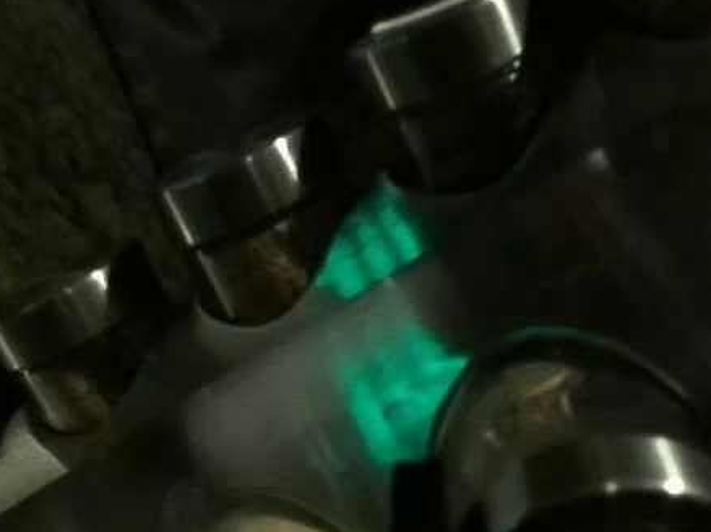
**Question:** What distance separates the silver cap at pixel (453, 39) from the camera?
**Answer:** 24.1 centimeters

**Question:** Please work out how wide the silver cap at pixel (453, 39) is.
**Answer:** 1.7 centimeters

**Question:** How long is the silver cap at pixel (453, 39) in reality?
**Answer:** 3.7 centimeters

